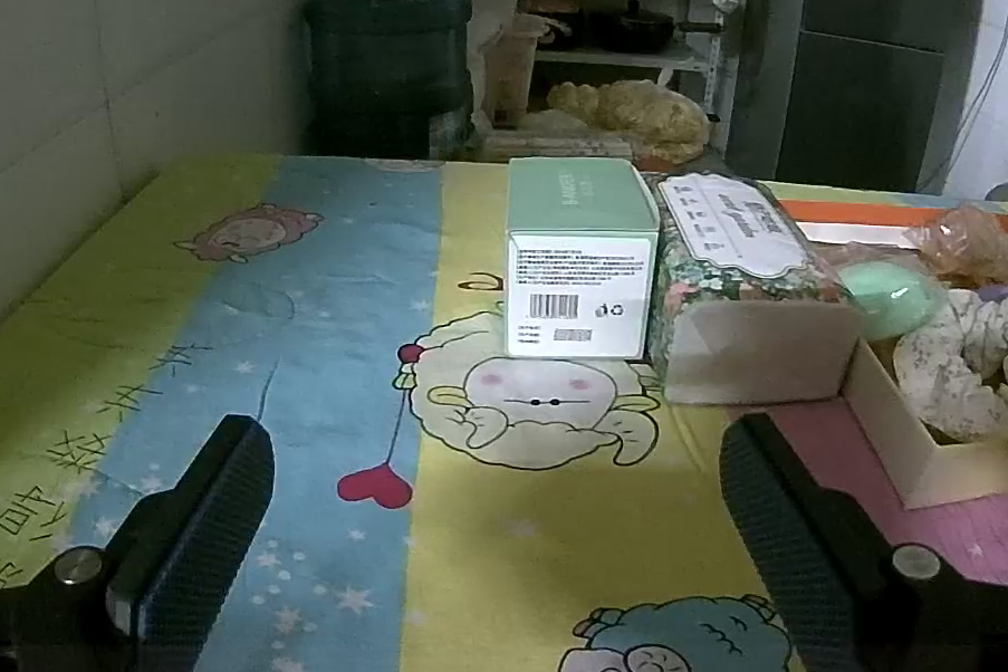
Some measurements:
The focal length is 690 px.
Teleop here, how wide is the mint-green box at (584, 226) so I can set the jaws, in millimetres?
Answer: 63 millimetres
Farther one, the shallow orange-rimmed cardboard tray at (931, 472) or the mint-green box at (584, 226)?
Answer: the mint-green box
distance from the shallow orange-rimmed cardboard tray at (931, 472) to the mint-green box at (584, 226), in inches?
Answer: 6.9 inches
